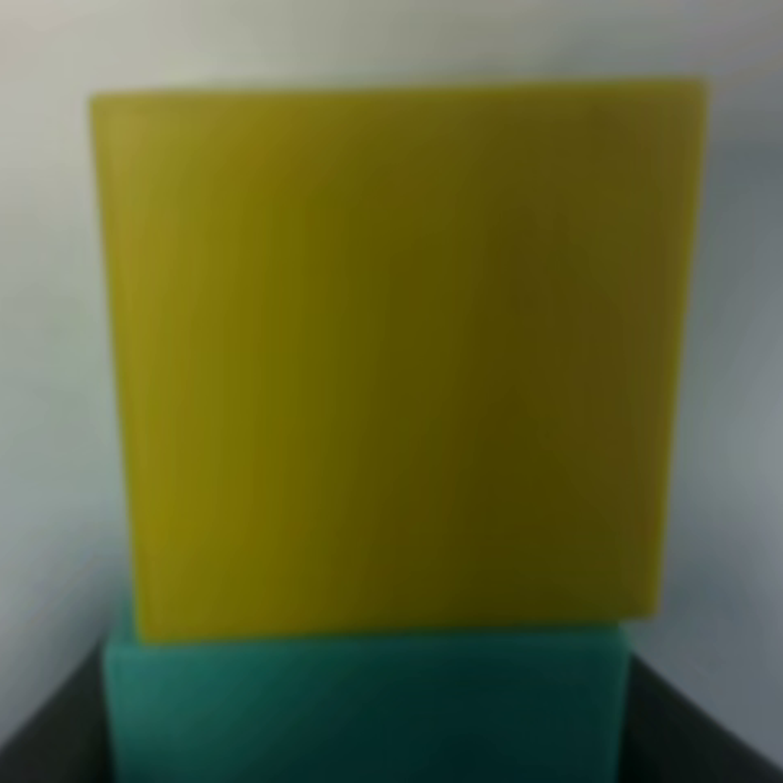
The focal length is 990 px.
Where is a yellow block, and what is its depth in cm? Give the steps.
Location: (397, 305)
Opposite edges: (399, 90), (411, 626)
Apparent span = √((411 - 399)² + (626 - 90)²) = 536 px
Actual span ≈ 4.9 cm
Depth = focal length × actual span / apparent span = 990 × 4.9 / 536 = 9.1 cm
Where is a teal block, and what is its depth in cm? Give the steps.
Location: (433, 708)
Opposite edges: (106, 700), (623, 700)
Apparent span = 623 - 106 = 517 px
Actual span ≈ 5.0 cm
Depth = focal length × actual span / apparent span = 990 × 5.0 / 517 = 9.6 cm
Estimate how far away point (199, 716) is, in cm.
9.6
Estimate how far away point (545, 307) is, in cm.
8.5
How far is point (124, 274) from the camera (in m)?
0.082
